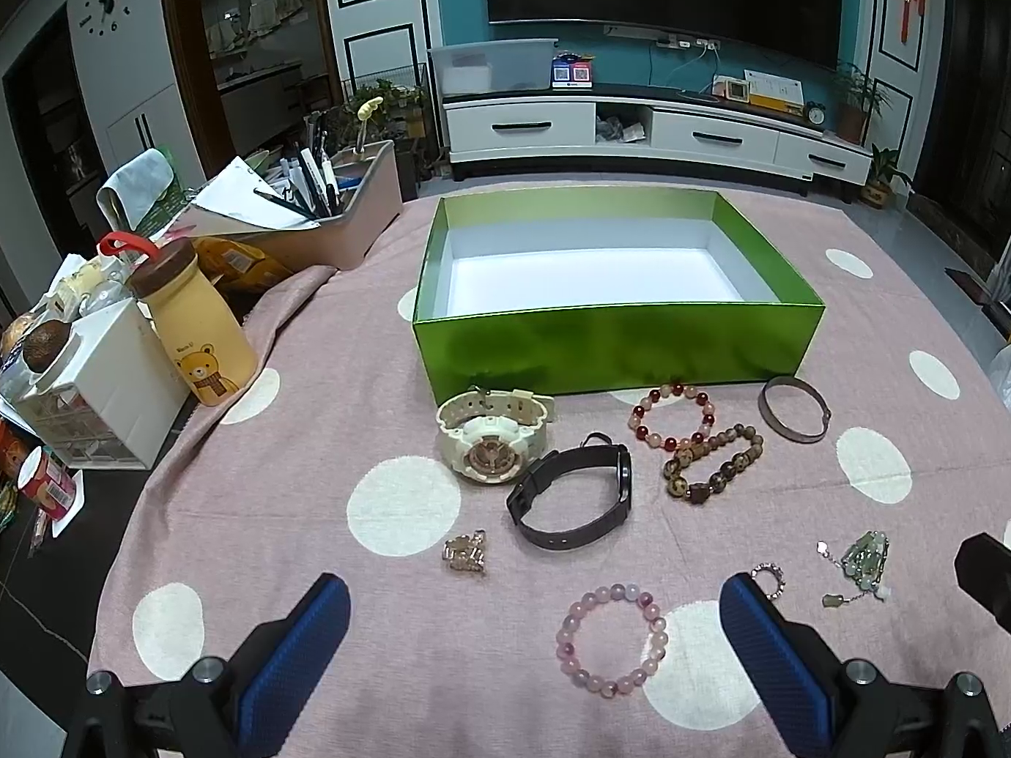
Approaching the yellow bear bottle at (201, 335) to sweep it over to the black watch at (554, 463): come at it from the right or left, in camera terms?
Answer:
Left.
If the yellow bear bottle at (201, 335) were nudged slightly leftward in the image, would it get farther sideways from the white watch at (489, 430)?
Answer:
Yes.
